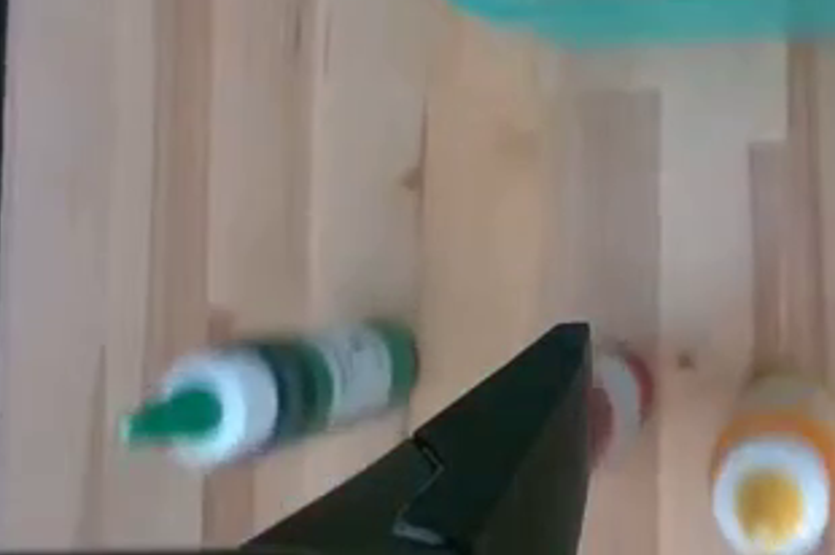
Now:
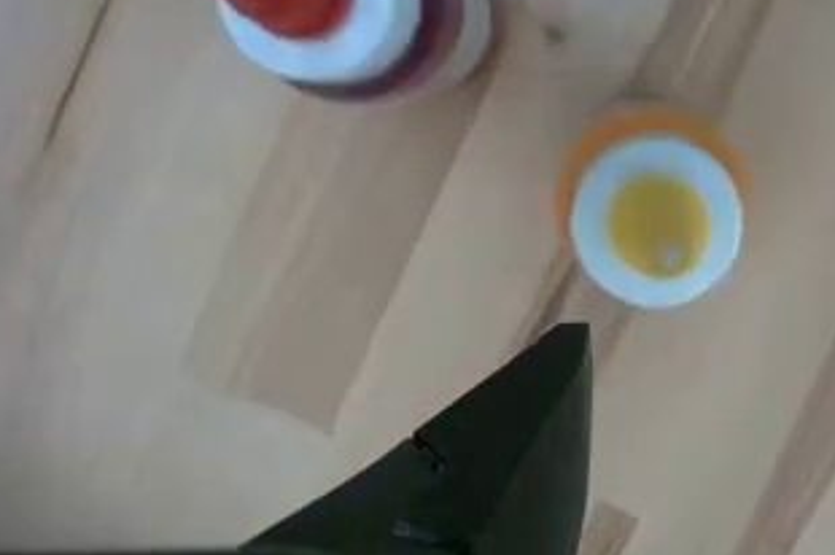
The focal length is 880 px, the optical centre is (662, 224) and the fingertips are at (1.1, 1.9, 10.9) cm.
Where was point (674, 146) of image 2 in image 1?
[781, 447]
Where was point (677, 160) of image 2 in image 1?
[785, 458]
